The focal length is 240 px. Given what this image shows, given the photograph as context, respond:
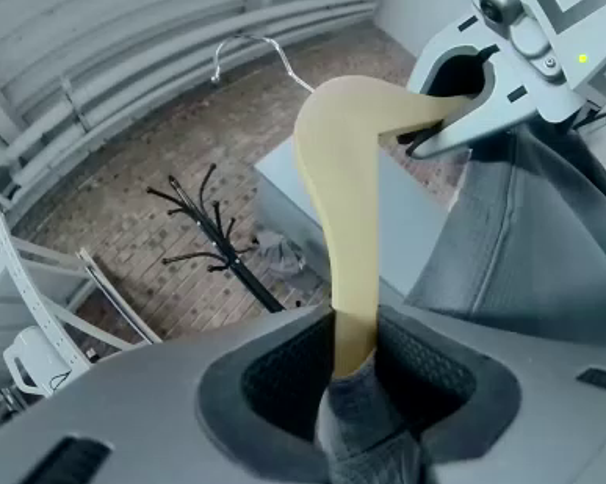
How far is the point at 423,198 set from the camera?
0.991 metres

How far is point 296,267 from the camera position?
85.4 centimetres

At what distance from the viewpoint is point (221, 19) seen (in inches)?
54.68

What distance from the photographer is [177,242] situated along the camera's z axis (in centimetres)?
129.1

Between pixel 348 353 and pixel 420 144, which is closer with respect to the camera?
pixel 348 353

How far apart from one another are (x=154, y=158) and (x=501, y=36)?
5.496 ft

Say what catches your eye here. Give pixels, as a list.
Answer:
- hanger (349, 216)

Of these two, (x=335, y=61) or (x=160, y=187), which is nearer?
(x=160, y=187)

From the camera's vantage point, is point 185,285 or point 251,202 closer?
point 185,285

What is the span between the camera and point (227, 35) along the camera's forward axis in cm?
127.5

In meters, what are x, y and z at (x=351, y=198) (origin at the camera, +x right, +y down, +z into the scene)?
(0.023, -0.020, 0.108)

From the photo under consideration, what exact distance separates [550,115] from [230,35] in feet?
6.409

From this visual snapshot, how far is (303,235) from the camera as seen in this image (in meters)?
1.067

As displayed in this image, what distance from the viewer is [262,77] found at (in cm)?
167.6

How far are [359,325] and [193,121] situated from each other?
1.762 m

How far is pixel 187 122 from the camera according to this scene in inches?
56.32

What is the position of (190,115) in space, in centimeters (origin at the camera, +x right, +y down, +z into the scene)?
(-81.2, -83.0, 144.8)

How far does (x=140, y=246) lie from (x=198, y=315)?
0.478m
